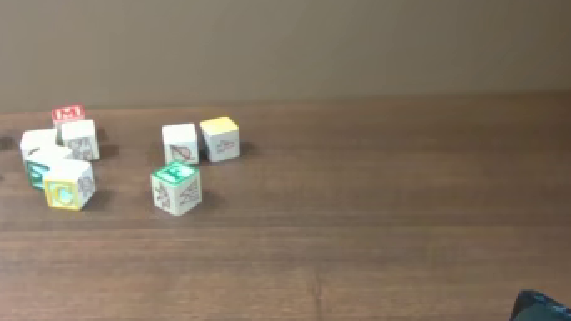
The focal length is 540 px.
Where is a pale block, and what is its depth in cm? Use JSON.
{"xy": [176, 179], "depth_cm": 43.3}
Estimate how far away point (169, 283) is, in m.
0.370
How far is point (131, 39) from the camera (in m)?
0.605
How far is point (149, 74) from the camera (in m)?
0.624
